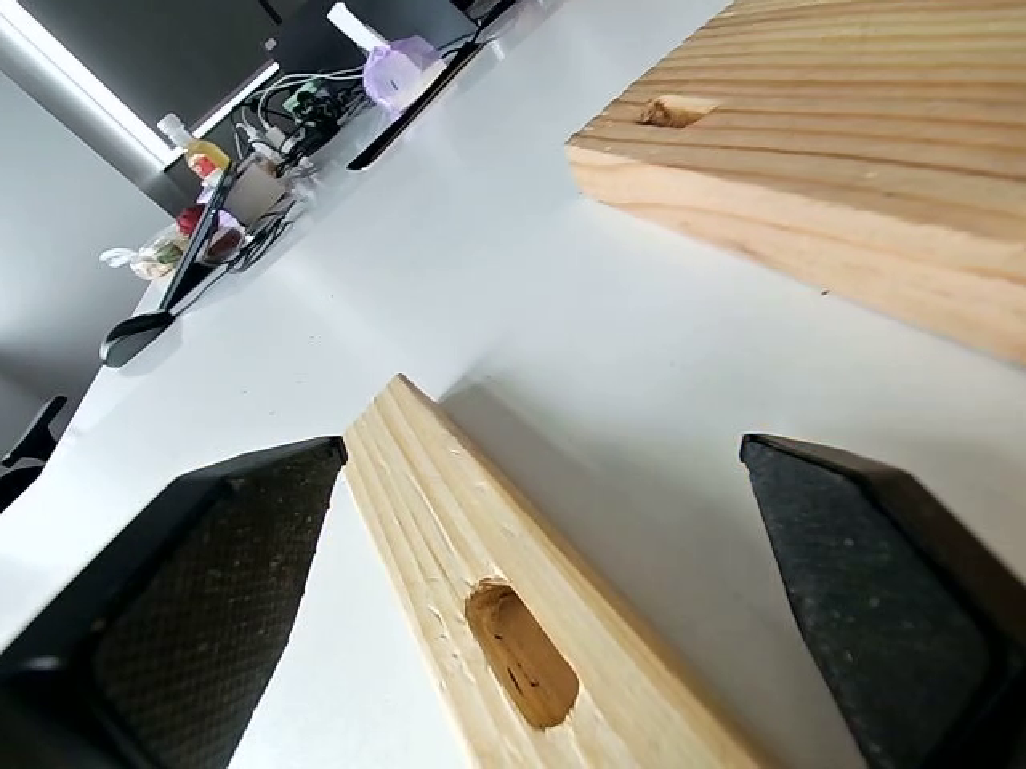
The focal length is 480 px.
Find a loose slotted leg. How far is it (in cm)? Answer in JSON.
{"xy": [481, 593], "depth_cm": 10.6}
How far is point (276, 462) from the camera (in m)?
0.077
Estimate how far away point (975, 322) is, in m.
0.101
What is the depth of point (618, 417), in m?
0.143
